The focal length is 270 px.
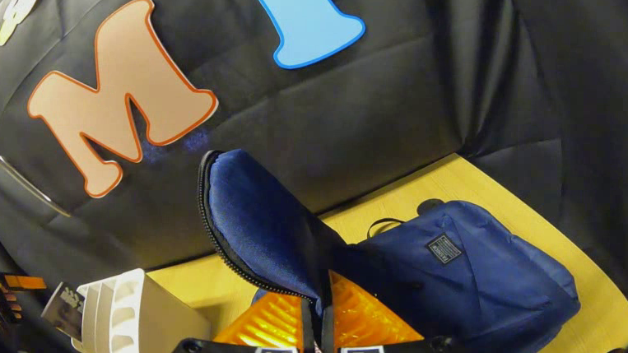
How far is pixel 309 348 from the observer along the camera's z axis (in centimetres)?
7.3

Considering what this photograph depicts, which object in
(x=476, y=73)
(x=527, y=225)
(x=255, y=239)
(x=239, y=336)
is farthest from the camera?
(x=476, y=73)

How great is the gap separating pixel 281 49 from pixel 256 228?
331 millimetres

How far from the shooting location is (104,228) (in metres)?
0.509

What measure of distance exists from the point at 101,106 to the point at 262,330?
0.486 m

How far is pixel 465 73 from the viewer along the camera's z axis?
1.342 feet

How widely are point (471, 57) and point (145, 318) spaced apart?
74.5 cm

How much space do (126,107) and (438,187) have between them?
596 mm

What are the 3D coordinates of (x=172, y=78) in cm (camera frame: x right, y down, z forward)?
(-22.0, -16.8, 33.8)

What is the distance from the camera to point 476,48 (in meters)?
0.373

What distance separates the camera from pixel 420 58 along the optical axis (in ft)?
1.276

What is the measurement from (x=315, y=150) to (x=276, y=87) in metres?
0.142

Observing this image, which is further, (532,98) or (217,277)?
(217,277)

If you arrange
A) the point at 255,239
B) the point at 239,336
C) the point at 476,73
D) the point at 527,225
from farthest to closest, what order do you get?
the point at 476,73 → the point at 527,225 → the point at 255,239 → the point at 239,336

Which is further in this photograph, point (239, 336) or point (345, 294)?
point (345, 294)

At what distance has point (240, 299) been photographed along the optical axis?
47.4cm

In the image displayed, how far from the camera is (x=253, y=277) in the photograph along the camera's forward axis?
0.347ft

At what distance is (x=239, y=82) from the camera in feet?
1.185

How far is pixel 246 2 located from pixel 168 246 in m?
0.605

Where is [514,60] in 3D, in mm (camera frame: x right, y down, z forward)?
(405, -259, 364)

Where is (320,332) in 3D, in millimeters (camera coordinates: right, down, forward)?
(2, 71, 87)

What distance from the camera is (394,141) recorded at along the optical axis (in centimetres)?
47.4

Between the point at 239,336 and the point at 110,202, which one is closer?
the point at 239,336
